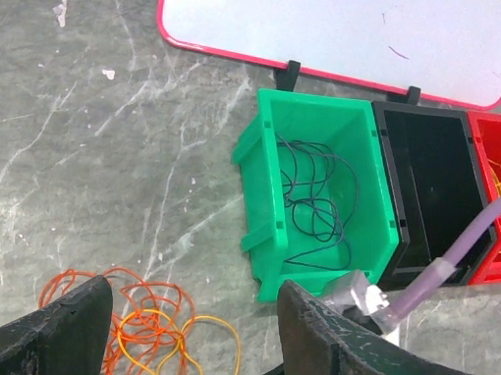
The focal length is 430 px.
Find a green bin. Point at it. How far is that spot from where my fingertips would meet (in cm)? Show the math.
Where the fingertips would meet: pixel (193, 284), depth ≈ 14.9 cm
Green bin: pixel (300, 118), depth ≈ 40.4 cm
Forward = object depth - fingertip depth = 40.4 - 14.9 = 25.5 cm
Right of the fingertips ≈ 9.1 cm
Down from the fingertips ≈ -12.8 cm
Distance = √(forward² + right² + down²) = √(25.5² + 9.1² + (-12.8)²) = 29.9 cm
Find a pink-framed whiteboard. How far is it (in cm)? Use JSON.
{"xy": [442, 44], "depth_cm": 46.7}
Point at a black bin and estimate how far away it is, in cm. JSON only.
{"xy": [439, 196], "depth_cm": 46.5}
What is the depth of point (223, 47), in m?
0.44
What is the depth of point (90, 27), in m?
0.42
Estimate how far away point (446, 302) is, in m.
0.47
